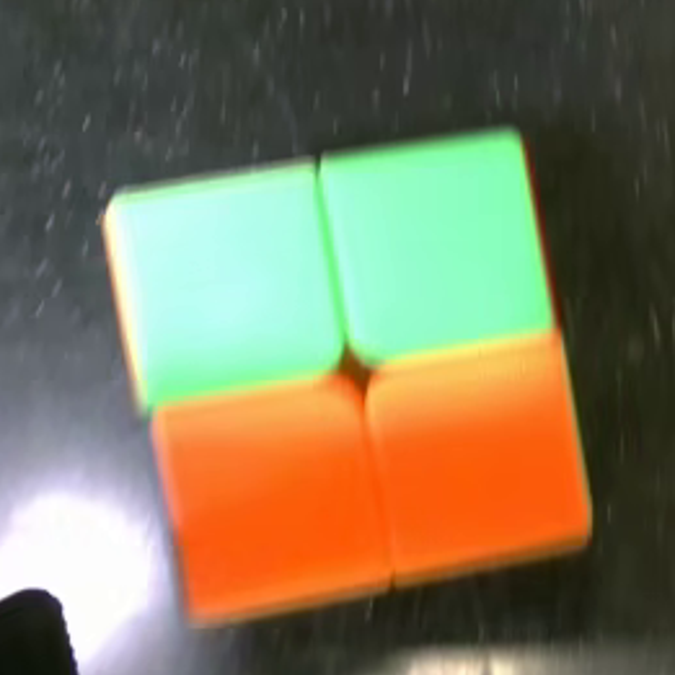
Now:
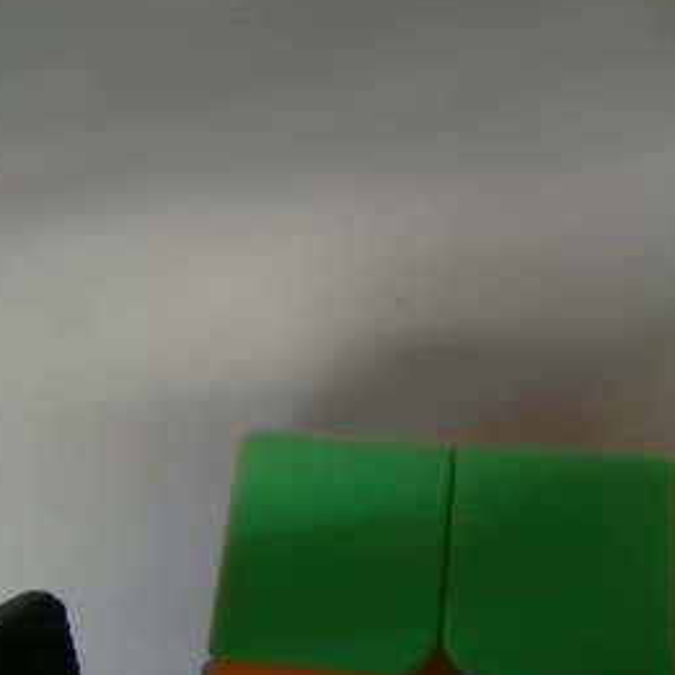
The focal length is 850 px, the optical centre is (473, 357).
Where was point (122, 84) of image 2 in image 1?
out of view
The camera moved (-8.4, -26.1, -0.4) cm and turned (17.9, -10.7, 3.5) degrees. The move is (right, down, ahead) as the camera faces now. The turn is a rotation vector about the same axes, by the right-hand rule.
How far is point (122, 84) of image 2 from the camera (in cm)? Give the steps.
In image 1: out of view, so can't triangulate
Depth by eye ≈ 18.4 cm
